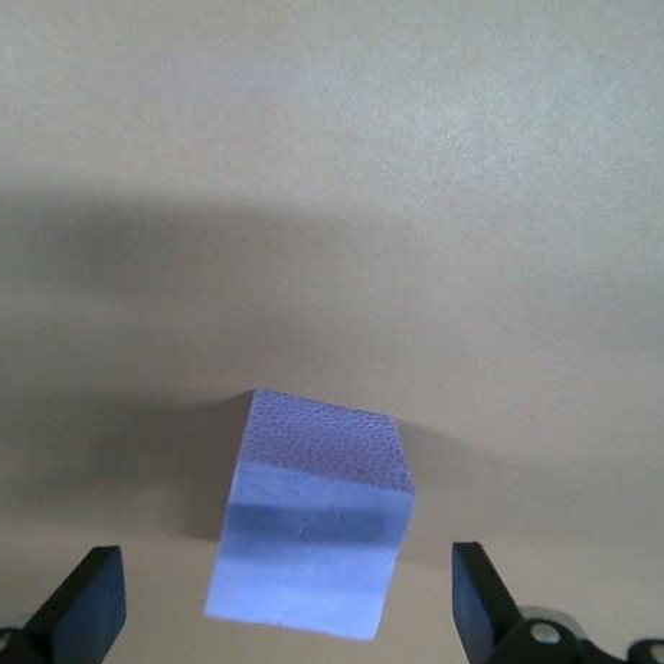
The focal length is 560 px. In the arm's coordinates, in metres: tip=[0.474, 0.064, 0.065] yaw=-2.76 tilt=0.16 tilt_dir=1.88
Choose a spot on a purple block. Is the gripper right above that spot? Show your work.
Purple block: at (316, 512)
Where the gripper would land: (292, 525)
Offset right in the picture ≈ 0.007 m
Offset up in the picture ≈ 0.005 m
Picture right, in the arm's axes = (cos(yaw), sin(yaw)) = (cos(-2.76), sin(-2.76)) = (-0.928, -0.372)
Picture up, in the arm's axes = (-sin(yaw), cos(yaw)) = (0.372, -0.928)
Move = offset right × picture right + offset up × picture up = 0.007 × (-0.928, -0.372) + 0.005 × (0.372, -0.928) = (-0.005, -0.007) m
New position = tip + move = (0.474, 0.064) + (-0.005, -0.007) = (0.469, 0.057) m
Distance to move = √((-0.005)² + (-0.007)²) = 0.009 m
Lined up (within 0.02 m)? 0.009 < 0.02, so yes
